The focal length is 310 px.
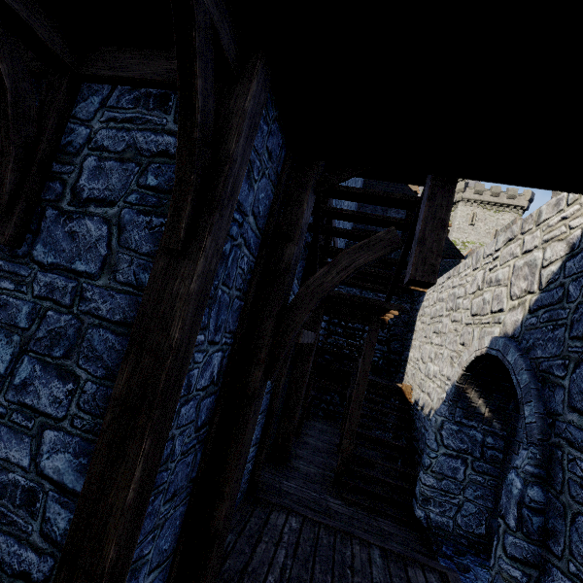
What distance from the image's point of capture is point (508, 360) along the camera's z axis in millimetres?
4494

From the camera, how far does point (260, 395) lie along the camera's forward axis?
10.6 feet

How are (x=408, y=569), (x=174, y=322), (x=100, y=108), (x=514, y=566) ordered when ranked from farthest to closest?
(x=408, y=569), (x=514, y=566), (x=100, y=108), (x=174, y=322)

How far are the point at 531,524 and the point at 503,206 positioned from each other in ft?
204

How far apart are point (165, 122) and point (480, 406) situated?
7.14 m

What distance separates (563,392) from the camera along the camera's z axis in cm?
343

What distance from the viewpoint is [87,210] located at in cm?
236

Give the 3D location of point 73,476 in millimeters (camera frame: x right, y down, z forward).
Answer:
(-1450, 1227, 2037)

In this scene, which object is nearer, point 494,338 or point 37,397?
point 37,397

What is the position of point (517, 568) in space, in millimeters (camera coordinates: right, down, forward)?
(2282, 2807, 3221)

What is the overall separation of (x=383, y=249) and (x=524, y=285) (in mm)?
3032

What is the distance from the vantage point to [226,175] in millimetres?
2046

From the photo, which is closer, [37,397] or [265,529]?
[37,397]

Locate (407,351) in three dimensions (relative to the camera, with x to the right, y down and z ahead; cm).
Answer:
(456, 235, 1240)

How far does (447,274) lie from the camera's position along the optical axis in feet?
30.4

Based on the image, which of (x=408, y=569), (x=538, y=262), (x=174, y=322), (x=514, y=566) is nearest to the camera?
(x=174, y=322)

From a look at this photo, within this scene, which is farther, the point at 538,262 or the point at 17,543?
the point at 538,262

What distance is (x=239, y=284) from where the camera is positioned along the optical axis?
282cm

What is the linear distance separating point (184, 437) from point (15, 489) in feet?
3.68

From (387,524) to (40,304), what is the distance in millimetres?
6972

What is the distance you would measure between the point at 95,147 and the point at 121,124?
0.28m

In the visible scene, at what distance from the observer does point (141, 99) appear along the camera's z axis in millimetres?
2443

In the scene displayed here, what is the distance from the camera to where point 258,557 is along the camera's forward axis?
4.26m
